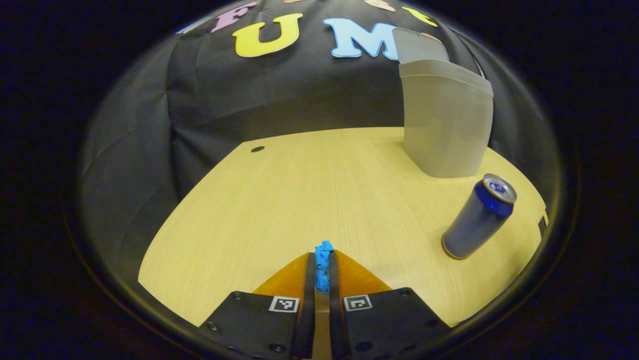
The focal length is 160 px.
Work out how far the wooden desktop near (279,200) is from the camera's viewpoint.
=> The camera is 29.2 cm from the wooden desktop near (279,200).
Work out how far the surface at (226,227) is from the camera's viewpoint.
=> The camera is 23.8 cm from the surface at (226,227).
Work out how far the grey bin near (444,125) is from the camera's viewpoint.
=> The camera is 22.3 cm from the grey bin near (444,125).
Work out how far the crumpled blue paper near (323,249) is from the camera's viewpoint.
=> The camera is 13.9 cm from the crumpled blue paper near (323,249).
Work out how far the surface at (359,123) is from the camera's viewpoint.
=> The camera is 65.3 cm from the surface at (359,123).
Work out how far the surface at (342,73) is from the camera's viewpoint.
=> The camera is 50.8 cm from the surface at (342,73).
